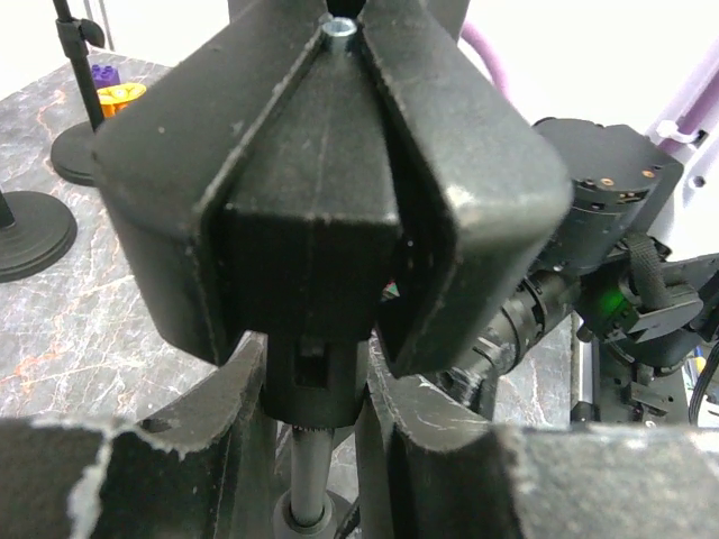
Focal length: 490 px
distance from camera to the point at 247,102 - 6 cm
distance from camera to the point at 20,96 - 58 cm
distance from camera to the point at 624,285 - 27 cm
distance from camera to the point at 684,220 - 26 cm
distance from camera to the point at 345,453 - 34 cm
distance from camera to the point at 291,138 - 6 cm
